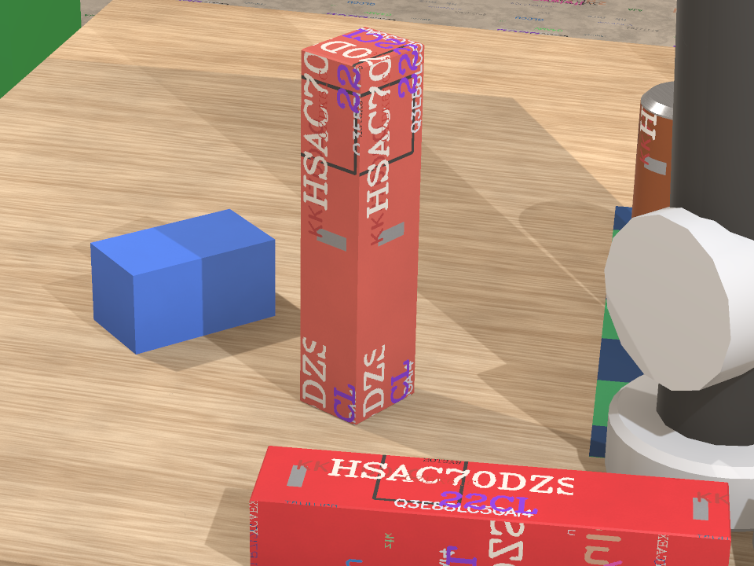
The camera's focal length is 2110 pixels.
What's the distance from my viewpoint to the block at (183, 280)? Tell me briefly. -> About 44.5 inches.
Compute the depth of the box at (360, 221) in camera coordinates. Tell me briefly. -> Roughly 40.1 inches.
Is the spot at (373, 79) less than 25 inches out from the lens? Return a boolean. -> False
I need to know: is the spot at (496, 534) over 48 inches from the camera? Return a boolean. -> False
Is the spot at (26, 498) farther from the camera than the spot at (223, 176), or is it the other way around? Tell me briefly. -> My answer is the spot at (223, 176).
